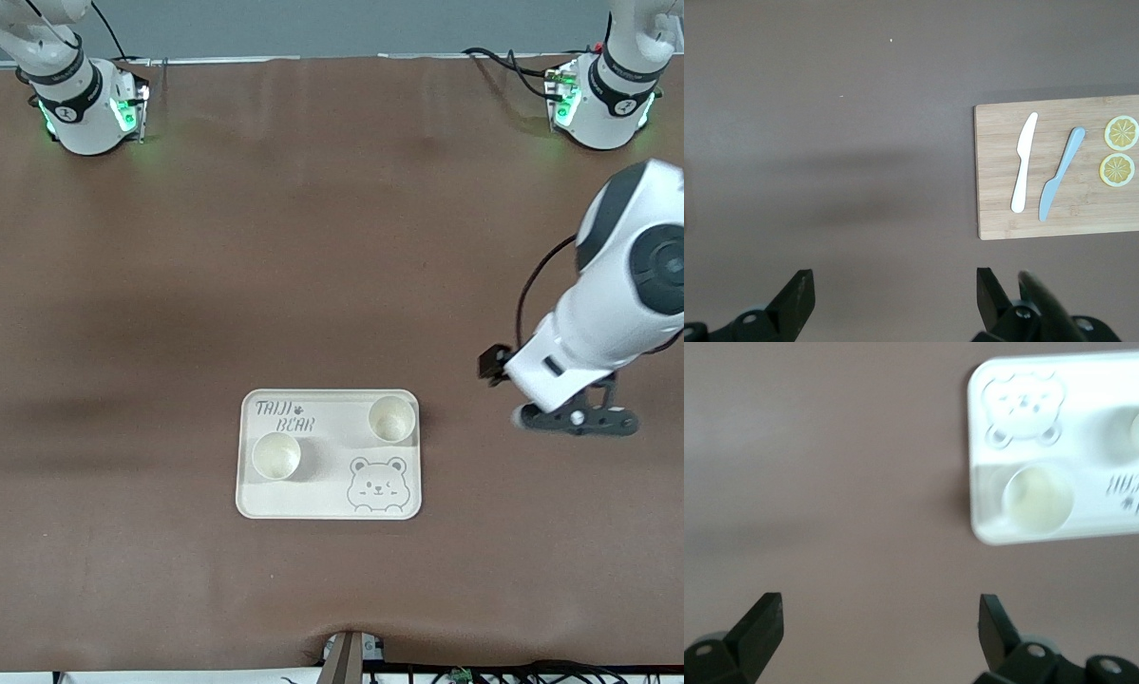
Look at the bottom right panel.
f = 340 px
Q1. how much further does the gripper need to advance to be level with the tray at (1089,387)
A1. 256 mm

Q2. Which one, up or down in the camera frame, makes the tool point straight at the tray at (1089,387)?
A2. up

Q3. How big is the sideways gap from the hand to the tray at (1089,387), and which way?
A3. 239 mm right

